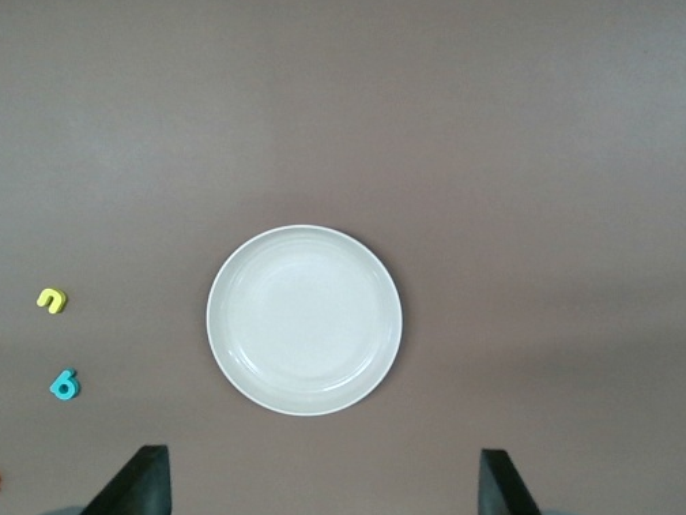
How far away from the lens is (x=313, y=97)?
1.758ft

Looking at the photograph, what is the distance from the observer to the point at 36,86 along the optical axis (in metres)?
0.553

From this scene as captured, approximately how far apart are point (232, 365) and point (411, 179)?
27.0cm

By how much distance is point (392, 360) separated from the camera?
53.8 centimetres

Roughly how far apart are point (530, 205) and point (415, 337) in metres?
0.181

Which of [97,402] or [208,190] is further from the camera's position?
[97,402]

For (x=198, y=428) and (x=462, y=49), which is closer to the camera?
(x=462, y=49)

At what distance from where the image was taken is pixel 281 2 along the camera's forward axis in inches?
20.76

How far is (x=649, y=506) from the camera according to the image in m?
0.560

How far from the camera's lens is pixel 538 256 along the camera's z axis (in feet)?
1.768

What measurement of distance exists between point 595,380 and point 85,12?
0.651m

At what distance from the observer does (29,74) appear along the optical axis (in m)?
0.552

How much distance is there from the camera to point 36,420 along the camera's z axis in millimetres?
597

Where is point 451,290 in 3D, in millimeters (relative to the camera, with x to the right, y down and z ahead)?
(114, 35, 549)

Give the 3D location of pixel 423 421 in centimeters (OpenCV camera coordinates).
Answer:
(8.9, 17.9, 56.7)

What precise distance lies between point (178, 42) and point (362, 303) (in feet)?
1.057

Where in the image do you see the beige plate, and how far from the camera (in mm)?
[306,319], 557 mm

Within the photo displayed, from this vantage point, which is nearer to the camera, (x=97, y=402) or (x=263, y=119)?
(x=263, y=119)
